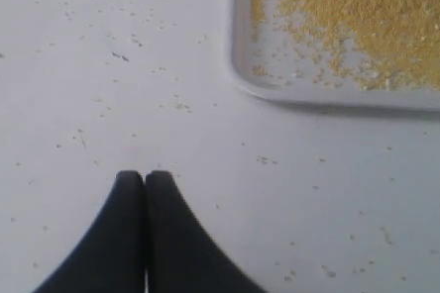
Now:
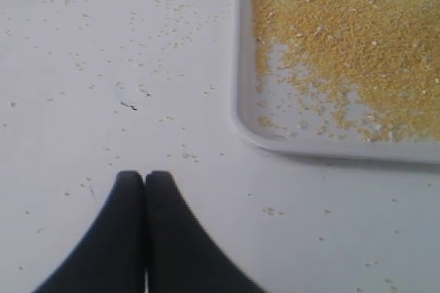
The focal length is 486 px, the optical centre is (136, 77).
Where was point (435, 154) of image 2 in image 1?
[432, 102]
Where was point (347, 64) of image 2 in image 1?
[345, 11]
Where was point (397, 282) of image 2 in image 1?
[391, 228]
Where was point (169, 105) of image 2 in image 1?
[162, 55]
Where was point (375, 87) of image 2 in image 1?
[373, 34]
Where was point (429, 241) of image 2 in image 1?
[424, 187]
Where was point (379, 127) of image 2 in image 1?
[375, 74]
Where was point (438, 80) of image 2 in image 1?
[438, 26]
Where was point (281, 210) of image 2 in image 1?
[275, 159]
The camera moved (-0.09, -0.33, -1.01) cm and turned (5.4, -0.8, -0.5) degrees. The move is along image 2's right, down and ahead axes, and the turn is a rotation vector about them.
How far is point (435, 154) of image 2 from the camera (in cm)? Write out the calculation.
Match in image 1: (432, 102)
Lens distortion: small
Corrected for the turn = (432, 102) rotated by (-5.4, 0.8, 0.5) degrees = (444, 151)
Disparity in x = 444 − 435 = 9 px, too small to triangulate
Estimated depth ≈ 27.4 cm
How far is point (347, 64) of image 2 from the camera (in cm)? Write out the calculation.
Match in image 1: (345, 11)
Lens distortion: small
Corrected for the turn = (345, 11) rotated by (-5.4, 0.8, 0.5) degrees = (352, 59)
Disparity in x = 352 − 347 = 5 px, too small to triangulate
Estimated depth ≈ 33.4 cm
